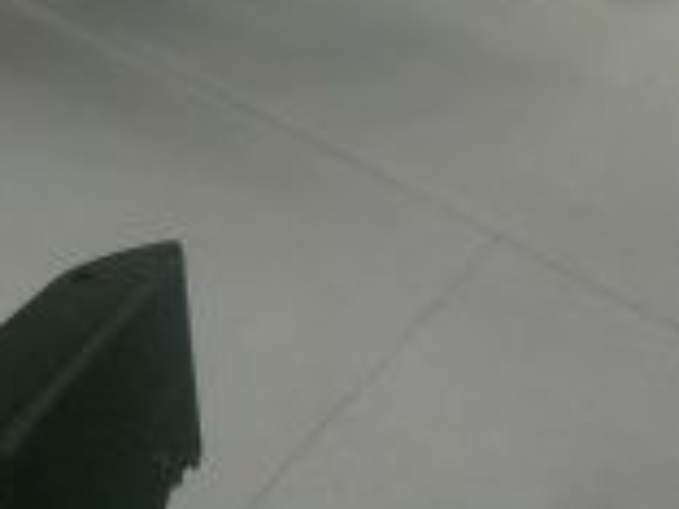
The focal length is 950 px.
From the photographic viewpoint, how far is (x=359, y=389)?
165 millimetres

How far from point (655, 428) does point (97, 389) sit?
10.1 centimetres

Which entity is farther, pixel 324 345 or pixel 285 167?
pixel 285 167

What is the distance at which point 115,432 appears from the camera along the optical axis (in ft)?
0.267

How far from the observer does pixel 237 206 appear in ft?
0.652

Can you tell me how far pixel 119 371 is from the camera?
0.269 feet

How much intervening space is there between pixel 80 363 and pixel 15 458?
0.011 meters

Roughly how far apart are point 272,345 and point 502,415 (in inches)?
1.75

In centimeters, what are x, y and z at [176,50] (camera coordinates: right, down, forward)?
(-3.8, -4.9, 23.6)

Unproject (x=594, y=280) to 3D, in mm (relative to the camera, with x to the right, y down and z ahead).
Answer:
(47, 5, 170)

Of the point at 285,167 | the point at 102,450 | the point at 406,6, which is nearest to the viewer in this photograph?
the point at 102,450

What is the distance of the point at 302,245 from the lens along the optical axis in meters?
0.189

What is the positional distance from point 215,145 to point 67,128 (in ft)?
0.119

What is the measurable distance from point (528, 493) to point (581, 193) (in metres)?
0.065

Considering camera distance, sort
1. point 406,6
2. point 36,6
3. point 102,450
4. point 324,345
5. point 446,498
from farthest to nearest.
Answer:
point 36,6, point 406,6, point 324,345, point 446,498, point 102,450

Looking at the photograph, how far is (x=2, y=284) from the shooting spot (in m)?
0.197

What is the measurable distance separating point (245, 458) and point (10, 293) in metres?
0.064

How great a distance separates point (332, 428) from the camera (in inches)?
6.34

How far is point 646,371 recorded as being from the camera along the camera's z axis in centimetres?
15.6

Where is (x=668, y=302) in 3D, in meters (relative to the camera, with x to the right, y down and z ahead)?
(0.059, 0.009, 0.164)

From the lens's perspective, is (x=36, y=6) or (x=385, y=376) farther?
(x=36, y=6)

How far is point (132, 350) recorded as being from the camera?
0.277ft
